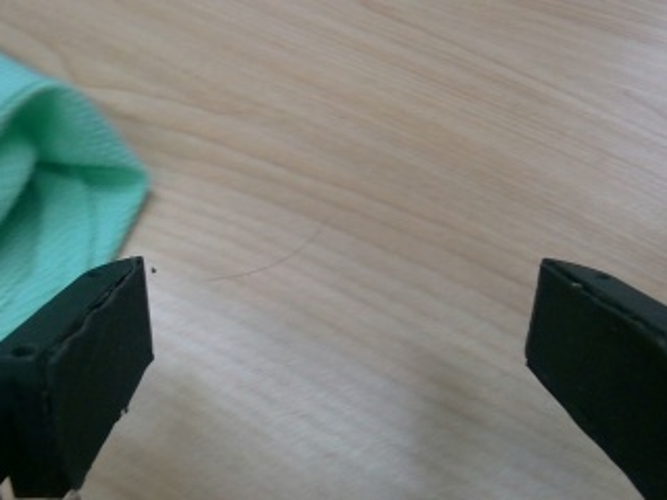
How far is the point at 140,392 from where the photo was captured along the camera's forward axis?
11.2 cm

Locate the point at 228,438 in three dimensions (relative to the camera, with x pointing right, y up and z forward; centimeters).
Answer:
(-2.6, -4.6, 10.9)

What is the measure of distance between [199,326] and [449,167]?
9.9cm

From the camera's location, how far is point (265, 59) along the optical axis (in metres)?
0.179

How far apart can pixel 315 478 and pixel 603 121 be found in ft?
0.540

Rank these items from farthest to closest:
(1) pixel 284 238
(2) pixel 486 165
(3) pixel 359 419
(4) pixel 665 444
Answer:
1. (2) pixel 486 165
2. (1) pixel 284 238
3. (3) pixel 359 419
4. (4) pixel 665 444

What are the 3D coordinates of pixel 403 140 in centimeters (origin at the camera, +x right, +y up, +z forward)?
(2.5, 3.9, 16.4)

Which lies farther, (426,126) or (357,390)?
(426,126)

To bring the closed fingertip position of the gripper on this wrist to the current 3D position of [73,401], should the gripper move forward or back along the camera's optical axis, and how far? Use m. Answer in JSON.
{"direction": "back", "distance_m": 0.050}

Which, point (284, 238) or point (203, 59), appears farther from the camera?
point (203, 59)

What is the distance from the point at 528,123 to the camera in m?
0.174

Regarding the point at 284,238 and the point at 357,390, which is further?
the point at 284,238

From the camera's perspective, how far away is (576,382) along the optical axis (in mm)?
83

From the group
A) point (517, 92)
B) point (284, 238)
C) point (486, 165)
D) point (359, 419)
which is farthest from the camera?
point (517, 92)

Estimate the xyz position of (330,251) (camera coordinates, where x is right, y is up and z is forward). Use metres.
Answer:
(-0.001, 0.000, 0.139)

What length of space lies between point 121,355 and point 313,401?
0.177 feet

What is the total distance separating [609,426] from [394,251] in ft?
0.248

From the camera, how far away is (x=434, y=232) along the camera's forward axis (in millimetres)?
146

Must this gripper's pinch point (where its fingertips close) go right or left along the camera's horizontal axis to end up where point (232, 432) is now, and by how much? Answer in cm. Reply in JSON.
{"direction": "left", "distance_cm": 2.5}

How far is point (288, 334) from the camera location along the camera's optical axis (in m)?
0.124

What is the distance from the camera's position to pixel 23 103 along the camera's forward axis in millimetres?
111

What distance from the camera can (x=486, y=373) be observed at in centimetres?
12.5

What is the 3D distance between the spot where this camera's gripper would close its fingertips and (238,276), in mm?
34

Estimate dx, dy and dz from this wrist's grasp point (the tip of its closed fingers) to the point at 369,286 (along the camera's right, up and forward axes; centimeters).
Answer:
(1.0, -0.2, 2.1)

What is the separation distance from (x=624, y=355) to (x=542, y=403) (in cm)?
5.6

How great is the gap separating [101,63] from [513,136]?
15.9 centimetres

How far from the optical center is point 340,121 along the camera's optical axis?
0.166m
